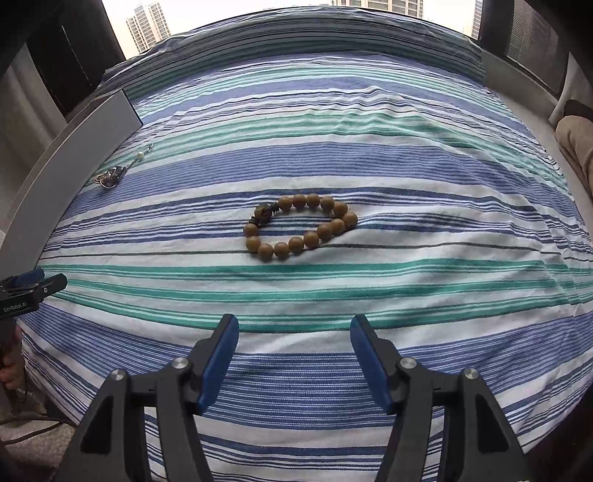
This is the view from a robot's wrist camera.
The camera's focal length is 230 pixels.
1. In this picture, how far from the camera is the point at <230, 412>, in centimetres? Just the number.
11.5
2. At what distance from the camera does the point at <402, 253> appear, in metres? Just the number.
0.157
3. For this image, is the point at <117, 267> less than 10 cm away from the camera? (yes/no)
No
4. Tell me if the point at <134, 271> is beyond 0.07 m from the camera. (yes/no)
Yes
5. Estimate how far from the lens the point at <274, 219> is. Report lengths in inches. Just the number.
7.1
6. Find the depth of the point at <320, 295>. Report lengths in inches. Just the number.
5.8
